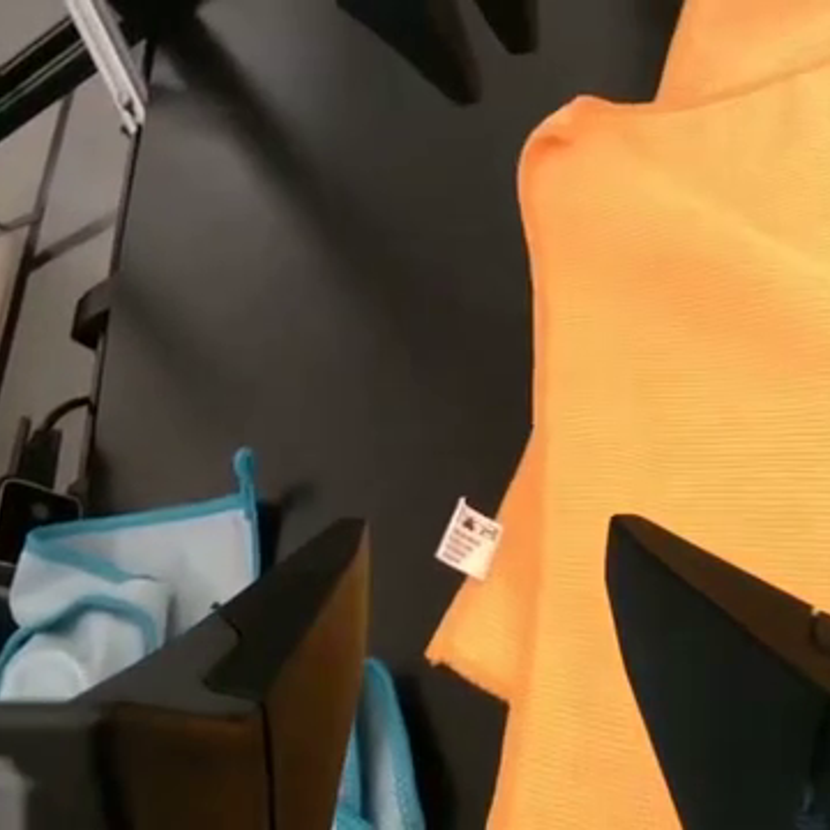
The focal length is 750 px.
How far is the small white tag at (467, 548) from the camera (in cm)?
26.3
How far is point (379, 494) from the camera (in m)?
0.294
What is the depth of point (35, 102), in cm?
64.0
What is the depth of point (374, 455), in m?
0.302
